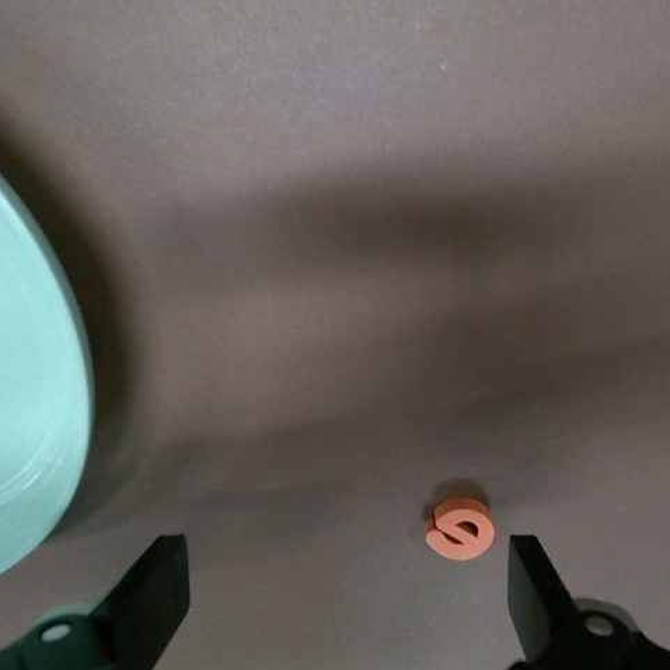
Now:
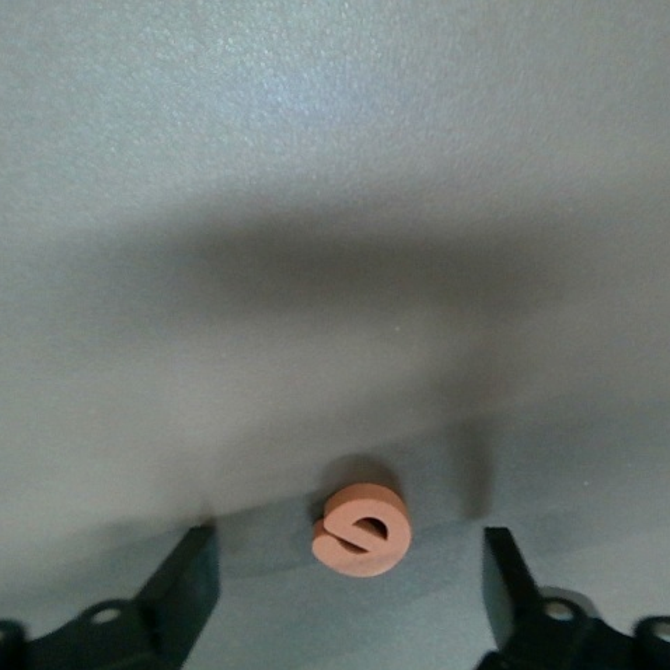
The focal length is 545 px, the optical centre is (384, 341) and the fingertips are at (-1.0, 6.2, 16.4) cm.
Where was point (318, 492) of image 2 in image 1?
[432, 501]
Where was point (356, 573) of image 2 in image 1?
[454, 557]
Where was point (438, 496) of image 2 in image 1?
[513, 509]
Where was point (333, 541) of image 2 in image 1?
[441, 535]
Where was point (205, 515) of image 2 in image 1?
[352, 508]
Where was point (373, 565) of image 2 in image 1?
[466, 552]
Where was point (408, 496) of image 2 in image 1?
[493, 508]
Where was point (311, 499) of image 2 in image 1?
[426, 505]
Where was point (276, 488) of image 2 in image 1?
[402, 496]
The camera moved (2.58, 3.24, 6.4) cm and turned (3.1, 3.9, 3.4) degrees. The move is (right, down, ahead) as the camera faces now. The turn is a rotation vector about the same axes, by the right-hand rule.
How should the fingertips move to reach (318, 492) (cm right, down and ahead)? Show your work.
In image 1: (432, 501)
Lens distortion: small
Corrected for the turn = (432, 501) rotated by (-3.1, -3.9, -3.4) degrees = (406, 531)
Shift in x = 406 - 318 = 88 px
Pixels from centre = 406 - 384 = 22 px
Depth = (focal length * move right - pixels from centre * move ahead) / shift = (545 * 2.58 - 22 * 6.4) / 88 = (1406.1 - 140.8) / 88 = 1265.3 / 88 = 14.4 cm
Right of the camera = (x - centre x) * depth / focal length = (318 - 384) * 14.4 / 545 = -1.7 cm
Down from the camera = (y - centre y) * depth / focal length = (492 - 341) * 14.4 / 545 = 4.0 cm
From the fingertips = (right, down, depth) - fingertips = (-1.7, 4.0, 14.4) - (-1.0, 6.2, 16.4) = (-0.7, -2.2, -2.0) cm
Between the fingers? no
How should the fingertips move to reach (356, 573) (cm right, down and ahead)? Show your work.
In image 1: (454, 557)
Lens distortion: small
Corrected for the turn = (454, 557) rotated by (-3.1, -3.9, -3.4) degrees = (431, 587)
Shift in x = 431 - 356 = 75 px
Pixels from centre = 431 - 384 = 47 px
Depth = (focal length * move right - pixels from centre * move ahead) / shift = (545 * 2.58 - 47 * 6.4) / 75 = (1406.1 - 300.8) / 75 = 1105.3 / 75 = 14.7 cm
Right of the camera = (x - centre x) * depth / focal length = (356 - 384) * 14.7 / 545 = -0.8 cm
Down from the camera = (y - centre y) * depth / focal length = (573 - 341) * 14.7 / 545 = 6.3 cm
From the fingertips = (right, down, depth) - fingertips = (-0.8, 6.3, 14.7) - (-1.0, 6.2, 16.4) = (0.2, 0.1, -1.7) cm
Between the fingers? yes
